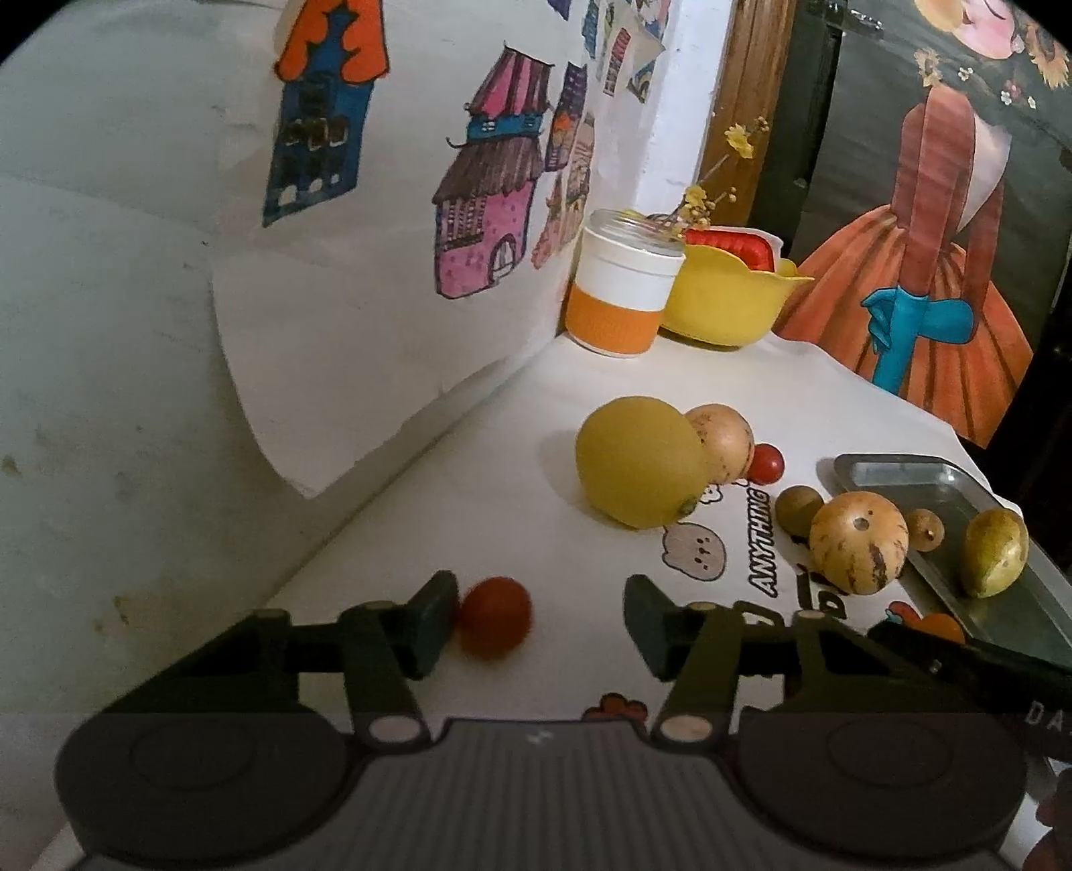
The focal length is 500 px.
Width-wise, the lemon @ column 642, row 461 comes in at 0.05 m.
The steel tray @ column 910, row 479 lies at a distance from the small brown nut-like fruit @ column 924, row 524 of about 0.11 m.
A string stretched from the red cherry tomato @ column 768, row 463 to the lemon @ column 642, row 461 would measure 0.12 m.
